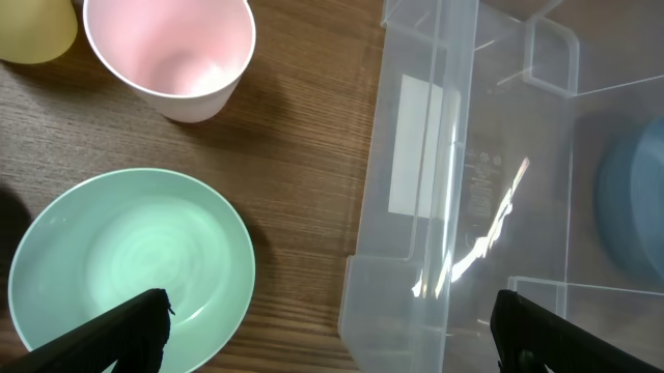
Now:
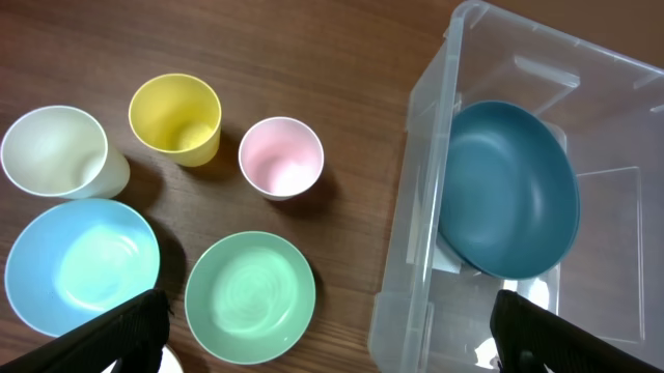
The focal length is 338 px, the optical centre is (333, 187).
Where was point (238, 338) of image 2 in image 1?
hidden
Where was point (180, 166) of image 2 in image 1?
[5, 64]
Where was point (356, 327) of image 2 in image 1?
[320, 303]
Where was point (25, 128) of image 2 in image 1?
out of view
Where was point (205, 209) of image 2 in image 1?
[63, 139]
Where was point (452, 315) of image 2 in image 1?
hidden
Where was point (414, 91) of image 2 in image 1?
out of view
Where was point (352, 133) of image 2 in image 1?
[304, 21]
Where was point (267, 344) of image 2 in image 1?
[183, 345]
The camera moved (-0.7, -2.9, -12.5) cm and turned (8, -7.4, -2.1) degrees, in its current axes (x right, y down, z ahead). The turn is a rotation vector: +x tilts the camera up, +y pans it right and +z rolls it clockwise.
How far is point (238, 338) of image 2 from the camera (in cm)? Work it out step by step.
Match in image 1: hidden, so can't triangulate
Depth ≈ 33.7 cm
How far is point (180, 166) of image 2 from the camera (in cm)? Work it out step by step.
Match in image 1: (5, 64)
Lens distortion: small
Corrected for the turn = (5, 64) rotated by (-8, 7.4, 2.1) degrees = (94, 115)
Shift in x = 94 − 180 = -86 px
Pixels from centre = 94 − 333 = -239 px
Depth = (focal length × move right − pixels from centre × move ahead) ÷ shift = (338 × (-0.7) − (-239) × (-12.5)) ÷ (-86) = (-236.6 − 2987.5) ÷ (-86) = -3224.1 ÷ (-86) = 37.5 cm
